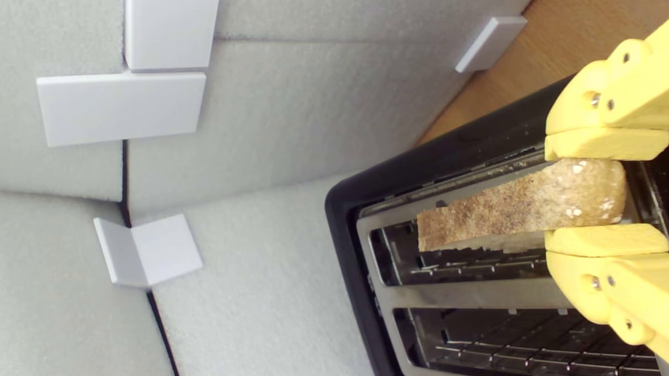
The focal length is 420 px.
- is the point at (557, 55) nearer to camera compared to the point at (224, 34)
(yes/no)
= no
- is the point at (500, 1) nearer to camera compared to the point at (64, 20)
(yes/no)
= no
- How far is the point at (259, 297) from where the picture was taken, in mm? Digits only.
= 414
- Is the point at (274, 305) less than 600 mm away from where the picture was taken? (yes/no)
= yes
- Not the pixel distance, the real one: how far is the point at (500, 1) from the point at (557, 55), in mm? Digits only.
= 88
